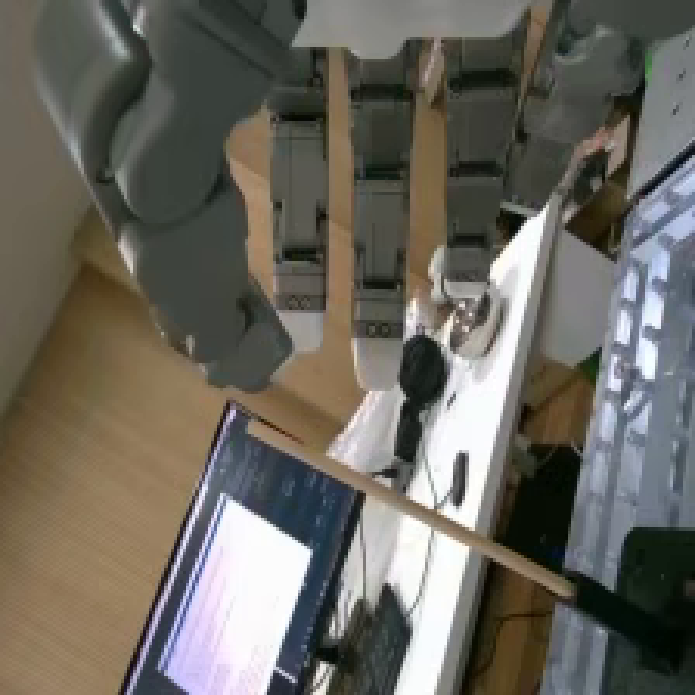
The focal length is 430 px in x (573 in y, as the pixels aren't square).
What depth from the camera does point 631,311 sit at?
26.7cm

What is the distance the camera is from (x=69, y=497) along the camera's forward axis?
7.641 ft

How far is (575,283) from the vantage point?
0.635 metres

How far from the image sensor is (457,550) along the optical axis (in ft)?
1.788

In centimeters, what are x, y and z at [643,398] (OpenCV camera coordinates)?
(16.2, 2.2, 23.5)

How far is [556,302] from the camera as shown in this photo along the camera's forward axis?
0.628 metres

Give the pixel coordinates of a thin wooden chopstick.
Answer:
[417, 510]

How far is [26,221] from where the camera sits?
2.035 meters

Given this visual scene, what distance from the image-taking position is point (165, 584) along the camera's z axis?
32.92 inches

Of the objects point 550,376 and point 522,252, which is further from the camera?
point 550,376

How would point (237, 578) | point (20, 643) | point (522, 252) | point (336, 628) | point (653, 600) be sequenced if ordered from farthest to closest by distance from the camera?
point (20, 643) → point (336, 628) → point (237, 578) → point (522, 252) → point (653, 600)

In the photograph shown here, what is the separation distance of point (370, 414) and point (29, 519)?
91.62 inches

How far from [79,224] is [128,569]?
1479 mm

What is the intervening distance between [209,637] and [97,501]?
6.282 feet

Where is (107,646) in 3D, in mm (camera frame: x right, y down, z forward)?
(-1290, 1195, 2219)

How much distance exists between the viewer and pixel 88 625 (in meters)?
2.230

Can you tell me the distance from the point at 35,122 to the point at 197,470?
4.902ft
